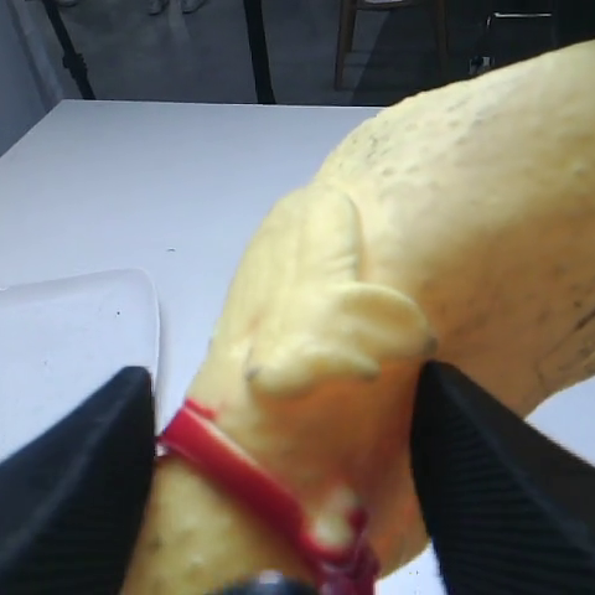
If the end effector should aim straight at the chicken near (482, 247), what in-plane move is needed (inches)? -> Right 1.5 in / up 1.4 in
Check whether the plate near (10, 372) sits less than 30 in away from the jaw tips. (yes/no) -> Yes
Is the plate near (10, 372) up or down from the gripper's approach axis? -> Down
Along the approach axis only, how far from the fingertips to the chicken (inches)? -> 0.4 in
